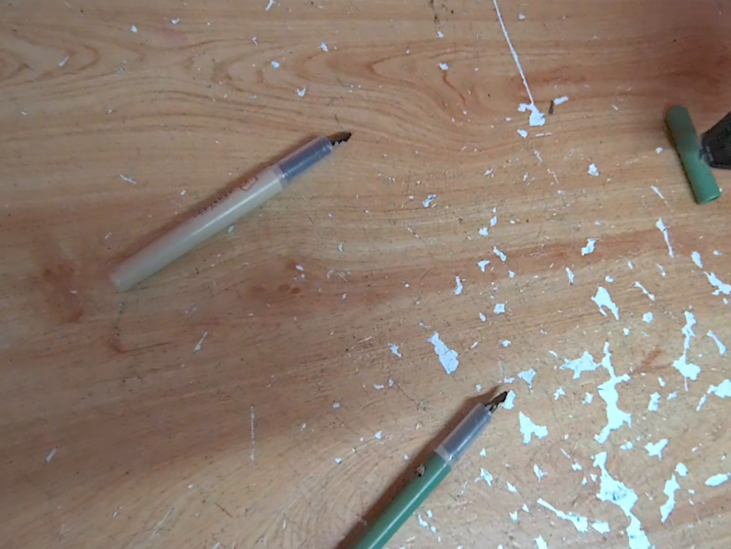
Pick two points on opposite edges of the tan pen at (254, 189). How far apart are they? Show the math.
Real size ≈ 11.9 cm
Opposite edges: (114, 284), (339, 133)
Apparent size = √((339 - 114)² + (284 - 133)²) = 271 px
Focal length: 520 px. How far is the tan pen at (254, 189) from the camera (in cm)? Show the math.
Depth = focal length · real size / apparent size = 520 · 11.9 / 271 = 22.8 cm
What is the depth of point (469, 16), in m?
0.294
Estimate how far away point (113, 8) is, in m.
0.240
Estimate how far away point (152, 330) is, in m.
0.219
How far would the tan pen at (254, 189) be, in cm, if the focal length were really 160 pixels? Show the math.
Depth = focal length · real size / apparent size = 160 · 11.9 / 271 = 7.0 cm
